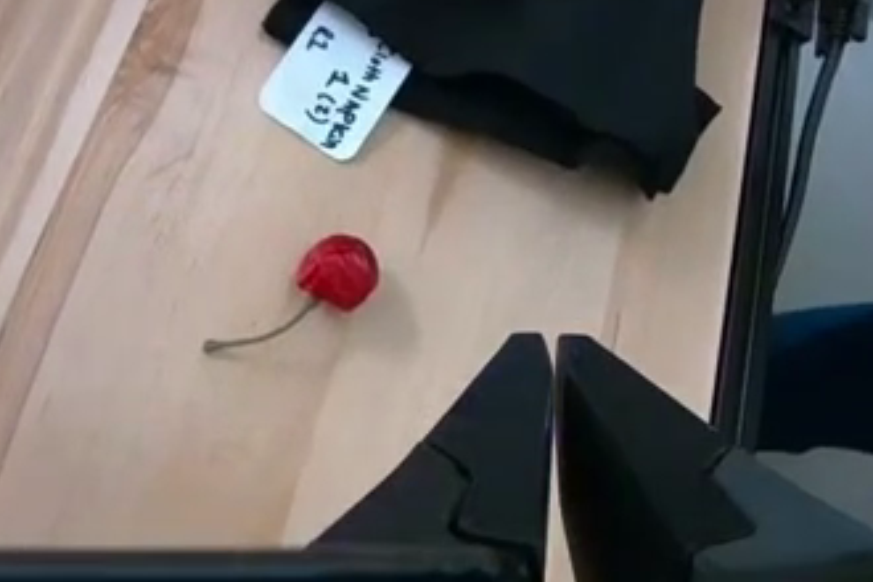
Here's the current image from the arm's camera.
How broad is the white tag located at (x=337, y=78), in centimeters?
3.5 centimeters
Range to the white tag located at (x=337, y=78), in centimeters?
27.9 centimeters
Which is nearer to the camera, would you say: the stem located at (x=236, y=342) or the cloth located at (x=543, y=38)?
the stem
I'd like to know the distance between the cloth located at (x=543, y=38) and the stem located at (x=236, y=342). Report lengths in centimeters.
14.3 centimeters
